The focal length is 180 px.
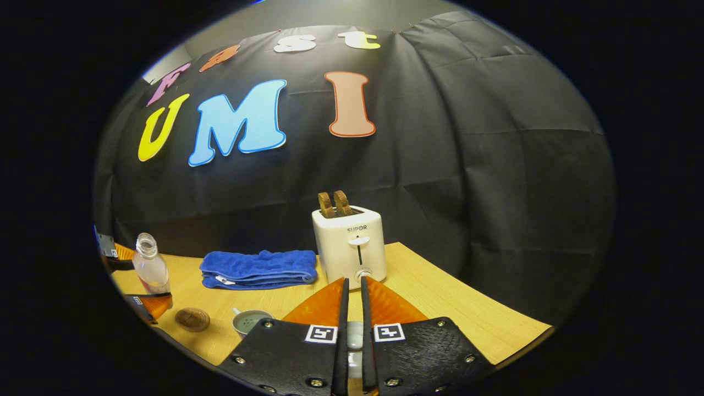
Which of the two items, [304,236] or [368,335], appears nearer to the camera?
[368,335]

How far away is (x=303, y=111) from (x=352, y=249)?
1.582 ft

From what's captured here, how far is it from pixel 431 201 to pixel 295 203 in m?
0.430

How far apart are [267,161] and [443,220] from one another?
590mm

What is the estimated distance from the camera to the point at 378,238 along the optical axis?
31.4 centimetres

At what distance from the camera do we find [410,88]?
20.98 inches

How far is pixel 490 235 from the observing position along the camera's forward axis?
381 mm

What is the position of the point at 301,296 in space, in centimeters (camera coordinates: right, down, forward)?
(-10.4, 21.4, 29.6)

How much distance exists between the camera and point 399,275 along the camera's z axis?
0.348m

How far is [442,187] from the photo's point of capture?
51.3 centimetres

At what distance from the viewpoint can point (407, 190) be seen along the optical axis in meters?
0.572

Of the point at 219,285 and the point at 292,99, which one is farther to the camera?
the point at 292,99

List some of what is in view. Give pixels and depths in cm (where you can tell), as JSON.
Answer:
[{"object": "wooden table", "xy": [440, 303], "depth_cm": 21.9}, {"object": "white toaster", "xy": [349, 247], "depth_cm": 29.7}, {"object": "folded blue towel", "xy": [258, 270], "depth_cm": 34.9}, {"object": "round coaster", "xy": [192, 319]}, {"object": "bottle", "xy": [149, 270]}, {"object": "lid", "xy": [355, 337]}]

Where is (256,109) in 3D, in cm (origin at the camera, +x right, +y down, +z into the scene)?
(-30.8, -34.1, 42.5)

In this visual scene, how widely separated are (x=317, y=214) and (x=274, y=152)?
0.826 ft

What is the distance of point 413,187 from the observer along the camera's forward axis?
561 mm

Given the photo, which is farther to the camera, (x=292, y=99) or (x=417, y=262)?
(x=292, y=99)

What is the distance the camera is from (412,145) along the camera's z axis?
1.812 ft
